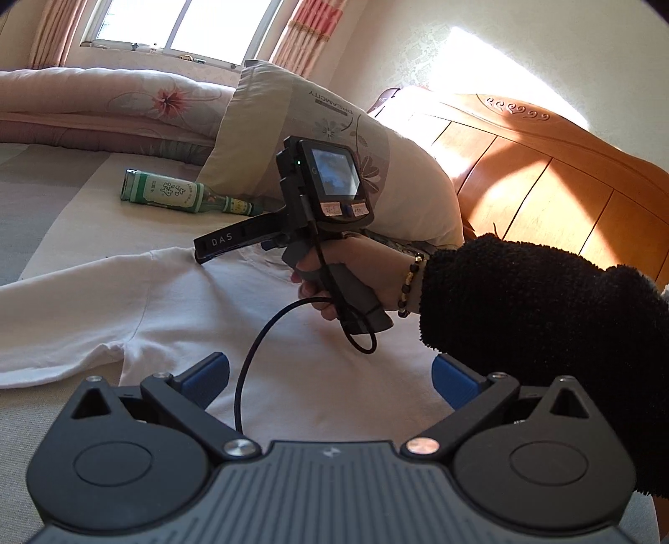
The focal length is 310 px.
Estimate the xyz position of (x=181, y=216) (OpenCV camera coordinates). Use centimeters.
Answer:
(-22.7, -10.0, 42.7)

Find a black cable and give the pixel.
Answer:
(250, 356)

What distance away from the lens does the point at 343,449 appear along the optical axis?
0.061 m

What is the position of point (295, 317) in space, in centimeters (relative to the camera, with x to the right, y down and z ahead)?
(-3.7, 3.6, 32.1)

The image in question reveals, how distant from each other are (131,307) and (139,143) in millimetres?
585

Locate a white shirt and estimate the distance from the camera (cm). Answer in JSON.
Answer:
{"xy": [188, 301], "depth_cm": 27.0}

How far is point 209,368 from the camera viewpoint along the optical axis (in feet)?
0.392

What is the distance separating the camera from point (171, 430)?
0.200ft

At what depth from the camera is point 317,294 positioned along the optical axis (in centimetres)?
30.6

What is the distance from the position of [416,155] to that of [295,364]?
0.641 metres

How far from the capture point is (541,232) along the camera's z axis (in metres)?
0.830

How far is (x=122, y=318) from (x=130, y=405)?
0.553 ft

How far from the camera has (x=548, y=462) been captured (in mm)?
46

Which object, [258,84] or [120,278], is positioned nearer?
[120,278]

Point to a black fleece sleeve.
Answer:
(522, 301)

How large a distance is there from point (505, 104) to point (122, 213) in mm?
1408

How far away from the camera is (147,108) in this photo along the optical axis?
52.2 cm

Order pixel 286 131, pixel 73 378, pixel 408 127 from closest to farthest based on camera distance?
1. pixel 73 378
2. pixel 286 131
3. pixel 408 127

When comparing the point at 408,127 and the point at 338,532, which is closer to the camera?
the point at 338,532

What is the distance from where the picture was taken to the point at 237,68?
6.470ft

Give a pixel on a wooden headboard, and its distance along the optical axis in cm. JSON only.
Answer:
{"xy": [543, 176], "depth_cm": 85.2}
